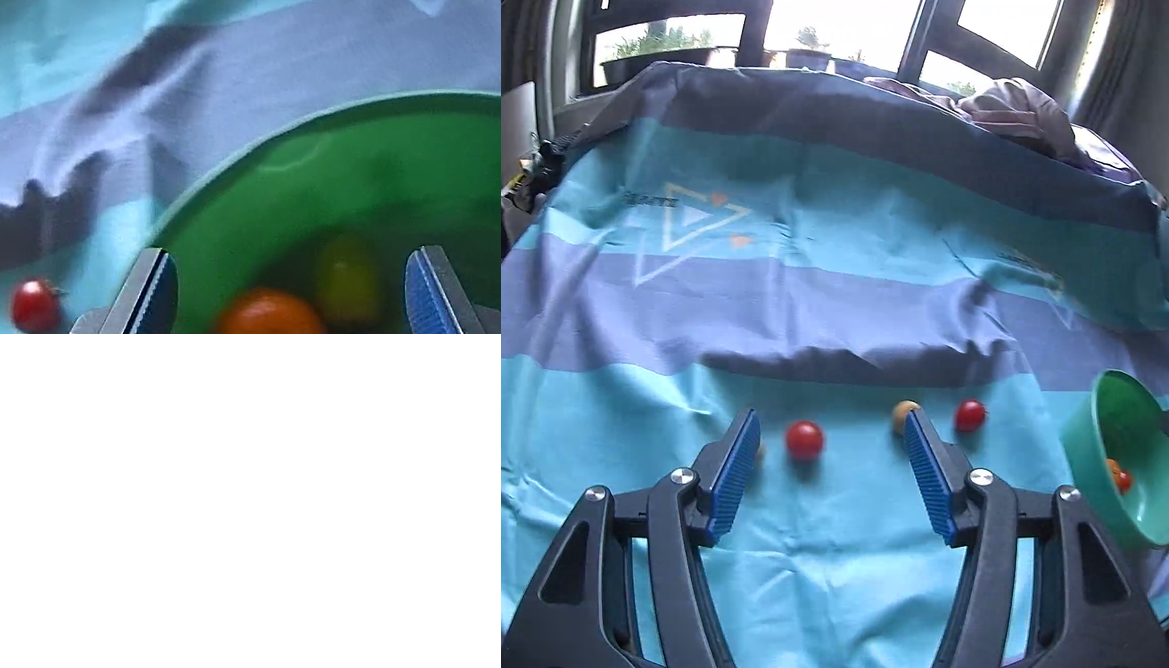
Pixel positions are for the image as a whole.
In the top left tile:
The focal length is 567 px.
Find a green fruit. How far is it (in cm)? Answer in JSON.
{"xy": [348, 282], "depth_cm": 21.8}
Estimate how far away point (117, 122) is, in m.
0.329
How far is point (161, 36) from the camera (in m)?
0.384
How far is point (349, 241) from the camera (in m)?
0.234
